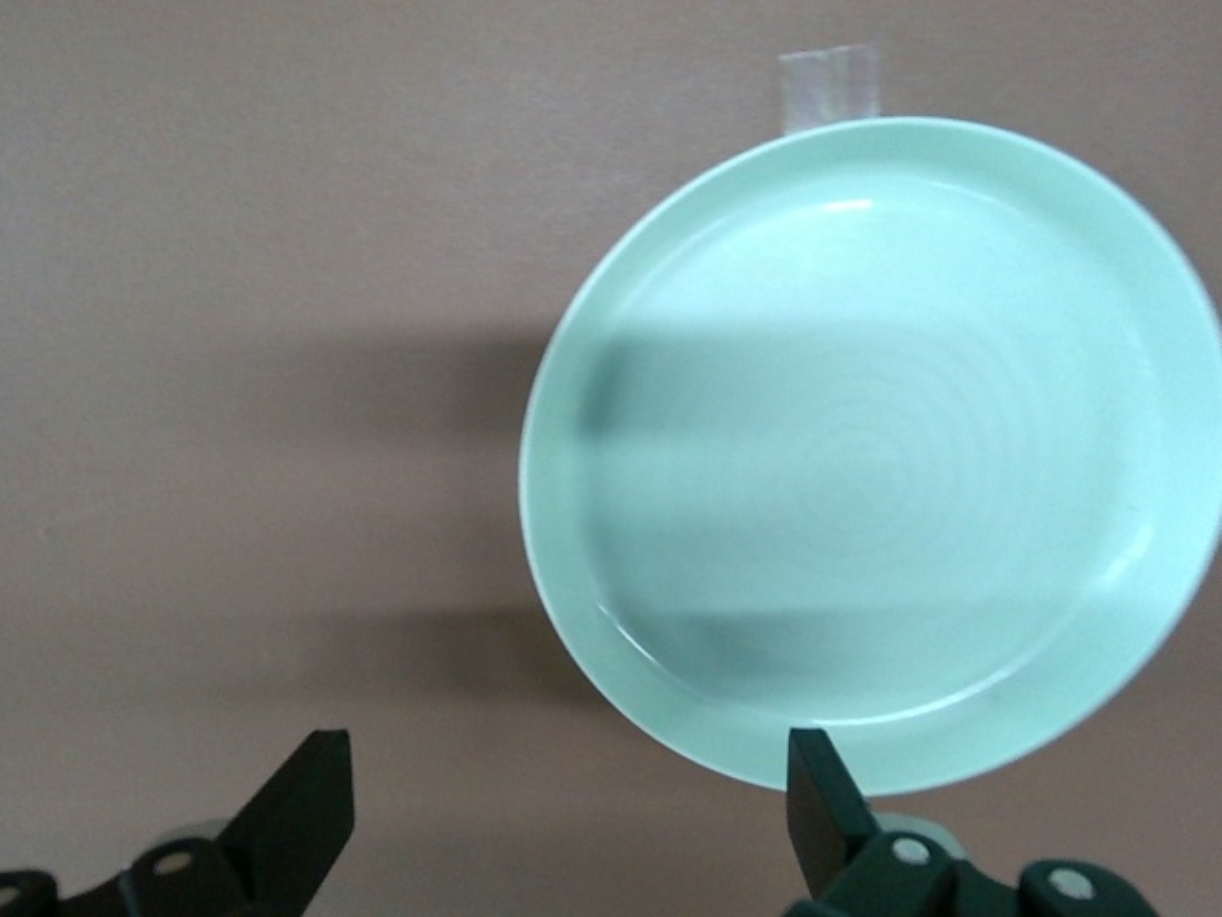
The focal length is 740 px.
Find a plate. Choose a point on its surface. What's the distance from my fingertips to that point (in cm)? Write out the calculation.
Where the fingertips would meet: at (570, 746), depth ≈ 16.4 cm
Plate: at (871, 438), depth ≈ 20.7 cm
Forward = object depth - fingertip depth = 20.7 - 16.4 = 4.3 cm
Right of the fingertips ≈ 8.2 cm
Down from the fingertips ≈ -7.0 cm
Distance = √(forward² + right² + down²) = √(4.3² + 8.2² + (-7.0)²) = 11.6 cm
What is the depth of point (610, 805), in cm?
24.1
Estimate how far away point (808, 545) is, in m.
0.215
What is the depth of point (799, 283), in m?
0.196
